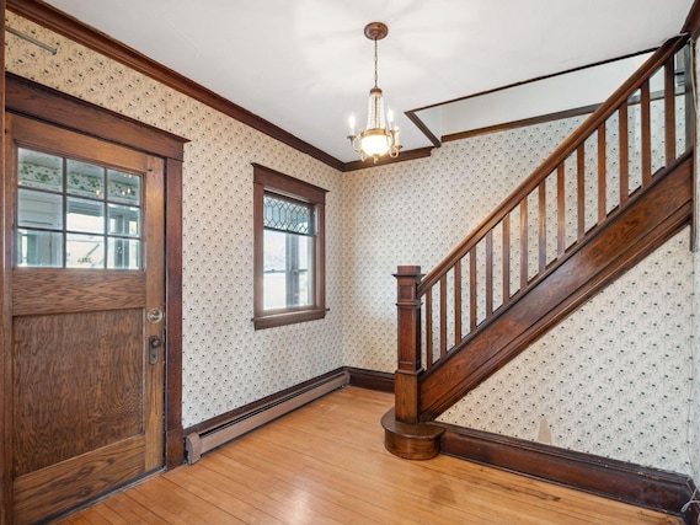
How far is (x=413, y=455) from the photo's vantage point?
2579 mm

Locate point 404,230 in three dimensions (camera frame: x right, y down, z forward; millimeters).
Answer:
(643, -378, 4184)

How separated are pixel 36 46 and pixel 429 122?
10.1ft

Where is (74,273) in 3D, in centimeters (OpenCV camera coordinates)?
(-161, 6, 208)

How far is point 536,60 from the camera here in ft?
8.09

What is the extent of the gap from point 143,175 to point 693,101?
3.44m

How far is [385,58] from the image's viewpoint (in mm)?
2409

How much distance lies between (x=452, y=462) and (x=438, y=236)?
7.40 feet

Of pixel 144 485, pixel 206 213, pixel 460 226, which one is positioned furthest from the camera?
pixel 460 226

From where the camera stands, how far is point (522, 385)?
2.38 m

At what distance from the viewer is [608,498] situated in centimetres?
211

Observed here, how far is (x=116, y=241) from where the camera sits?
2288 mm

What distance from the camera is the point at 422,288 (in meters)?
2.75

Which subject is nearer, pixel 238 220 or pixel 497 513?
pixel 497 513

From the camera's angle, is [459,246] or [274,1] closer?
[274,1]

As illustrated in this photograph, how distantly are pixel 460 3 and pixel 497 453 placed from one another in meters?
2.82

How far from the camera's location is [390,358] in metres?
4.21

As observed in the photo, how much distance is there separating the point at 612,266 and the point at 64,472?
3.43 metres

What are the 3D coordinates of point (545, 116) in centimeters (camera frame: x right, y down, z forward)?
(189, -142, 341)

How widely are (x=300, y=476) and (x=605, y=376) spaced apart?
2.05 metres

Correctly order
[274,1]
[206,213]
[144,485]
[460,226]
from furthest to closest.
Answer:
[460,226], [206,213], [144,485], [274,1]

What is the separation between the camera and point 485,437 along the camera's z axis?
8.18 feet

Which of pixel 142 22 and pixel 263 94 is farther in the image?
pixel 263 94
